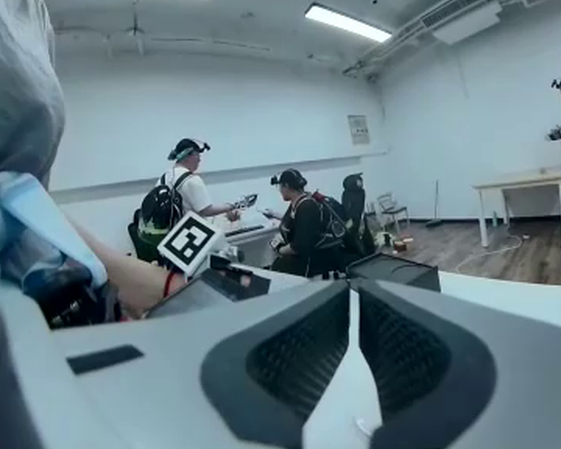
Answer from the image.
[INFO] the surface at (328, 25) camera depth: 2.48 m
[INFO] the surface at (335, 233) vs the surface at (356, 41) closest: the surface at (335, 233)
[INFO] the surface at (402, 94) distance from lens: 3.36 m
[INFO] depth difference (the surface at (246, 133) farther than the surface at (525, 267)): 1.75 m
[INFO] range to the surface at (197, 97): 2.84 m
